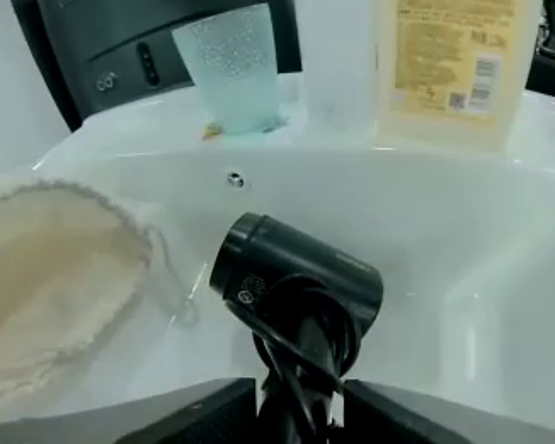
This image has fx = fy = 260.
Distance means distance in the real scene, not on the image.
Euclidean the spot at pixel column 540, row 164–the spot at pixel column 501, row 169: 3.5 cm
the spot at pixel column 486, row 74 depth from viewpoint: 11.3 cm
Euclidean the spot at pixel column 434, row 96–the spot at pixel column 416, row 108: 1.5 cm
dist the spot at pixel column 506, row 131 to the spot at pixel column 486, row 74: 4.2 cm
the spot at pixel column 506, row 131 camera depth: 12.7 cm
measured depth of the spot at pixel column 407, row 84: 14.3 cm
